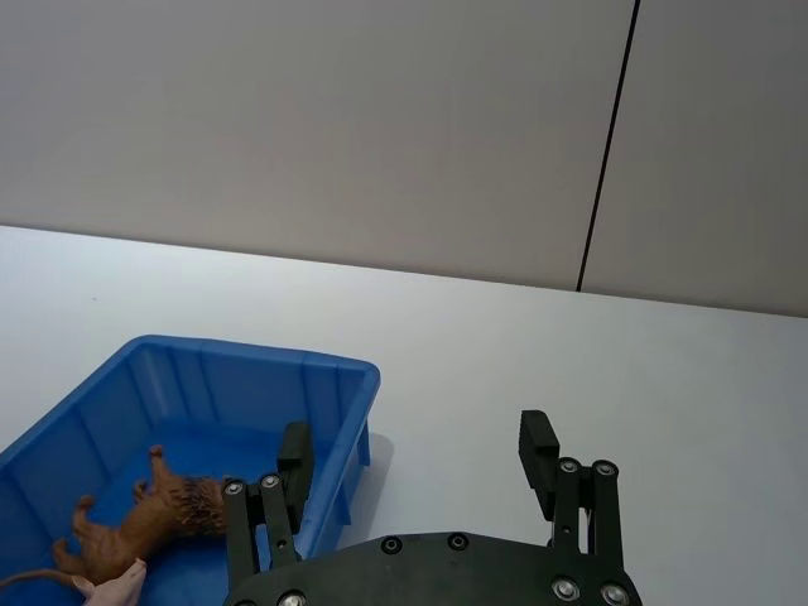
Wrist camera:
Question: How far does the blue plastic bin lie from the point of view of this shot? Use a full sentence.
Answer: The z-distance from the camera to the blue plastic bin is 35.8 cm.

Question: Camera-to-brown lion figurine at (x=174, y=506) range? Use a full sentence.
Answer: The brown lion figurine at (x=174, y=506) is at a depth of 27.5 cm.

